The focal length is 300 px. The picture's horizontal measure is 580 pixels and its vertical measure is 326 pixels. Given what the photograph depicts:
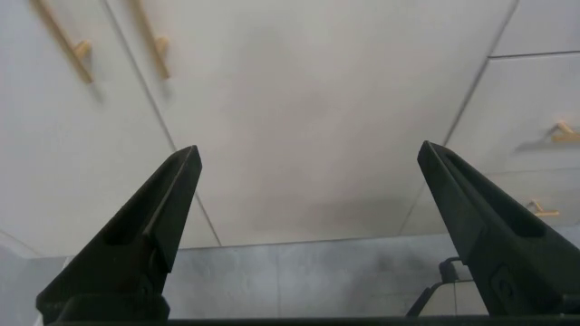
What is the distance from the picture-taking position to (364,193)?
570 mm

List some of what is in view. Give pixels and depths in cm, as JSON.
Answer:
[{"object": "grey floor", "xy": [299, 281], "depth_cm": 77.3}]

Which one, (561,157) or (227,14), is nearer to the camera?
(227,14)

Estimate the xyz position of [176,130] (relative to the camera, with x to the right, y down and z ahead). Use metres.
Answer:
(-0.162, -0.051, 0.417)

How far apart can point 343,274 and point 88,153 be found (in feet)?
2.074

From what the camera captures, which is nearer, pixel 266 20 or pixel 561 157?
pixel 266 20

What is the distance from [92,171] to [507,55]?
614 mm

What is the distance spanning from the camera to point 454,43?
13.15 inches

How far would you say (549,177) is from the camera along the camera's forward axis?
1.876 feet

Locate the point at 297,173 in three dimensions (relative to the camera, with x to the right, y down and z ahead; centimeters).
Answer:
(1.2, 1.2, 51.0)

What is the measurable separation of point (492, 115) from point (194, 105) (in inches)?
16.55

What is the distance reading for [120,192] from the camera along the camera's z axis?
52.9 cm

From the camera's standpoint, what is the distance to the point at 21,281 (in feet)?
2.236

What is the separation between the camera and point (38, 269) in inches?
28.56

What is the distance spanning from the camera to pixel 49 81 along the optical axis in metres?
0.344

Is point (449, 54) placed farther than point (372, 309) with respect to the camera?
No

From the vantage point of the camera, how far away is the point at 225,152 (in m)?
0.459

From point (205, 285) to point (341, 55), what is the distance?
689 mm
